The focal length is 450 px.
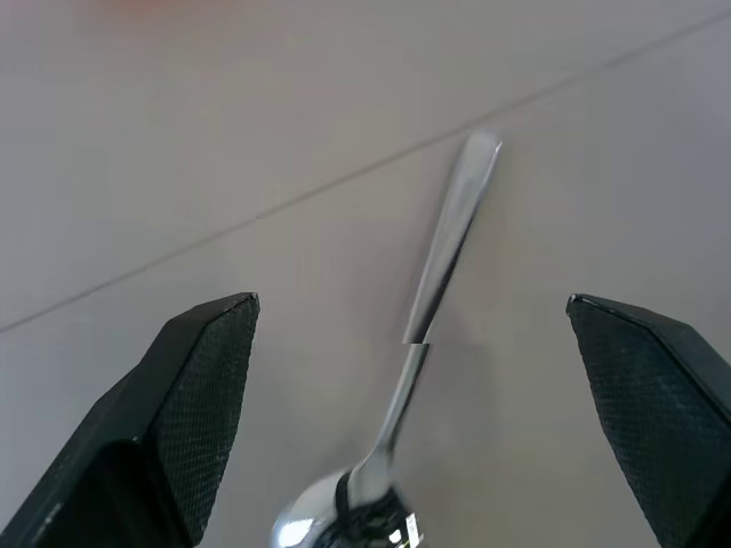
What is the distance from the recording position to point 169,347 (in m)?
0.070

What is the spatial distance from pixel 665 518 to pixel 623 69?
135 mm

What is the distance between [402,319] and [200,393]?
0.204ft

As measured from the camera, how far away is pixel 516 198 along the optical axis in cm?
13.1

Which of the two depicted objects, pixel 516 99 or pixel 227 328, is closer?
pixel 227 328

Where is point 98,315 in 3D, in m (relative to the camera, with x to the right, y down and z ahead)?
(-0.080, 0.012, 0.135)

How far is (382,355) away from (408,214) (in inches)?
1.73

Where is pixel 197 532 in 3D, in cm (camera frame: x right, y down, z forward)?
(-2.5, 3.8, 6.6)

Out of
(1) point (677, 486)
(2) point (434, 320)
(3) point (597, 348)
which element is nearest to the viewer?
(1) point (677, 486)

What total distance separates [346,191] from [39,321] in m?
0.102

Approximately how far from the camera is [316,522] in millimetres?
96

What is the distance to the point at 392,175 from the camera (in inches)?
5.52

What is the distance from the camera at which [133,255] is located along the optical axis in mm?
140

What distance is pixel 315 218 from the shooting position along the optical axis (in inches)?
5.43

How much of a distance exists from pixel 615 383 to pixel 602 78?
0.358 feet

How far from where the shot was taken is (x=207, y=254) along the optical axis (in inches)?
5.42

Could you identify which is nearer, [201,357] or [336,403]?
[201,357]

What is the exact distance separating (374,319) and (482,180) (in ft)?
0.176

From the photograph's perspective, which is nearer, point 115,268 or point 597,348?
point 597,348

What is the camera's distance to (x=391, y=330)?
0.391 feet

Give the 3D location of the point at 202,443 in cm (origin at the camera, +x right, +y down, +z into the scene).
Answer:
(-2.5, 2.6, 7.0)

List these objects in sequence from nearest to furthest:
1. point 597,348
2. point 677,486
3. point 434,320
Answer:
point 677,486 → point 597,348 → point 434,320

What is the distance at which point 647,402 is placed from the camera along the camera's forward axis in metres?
0.072
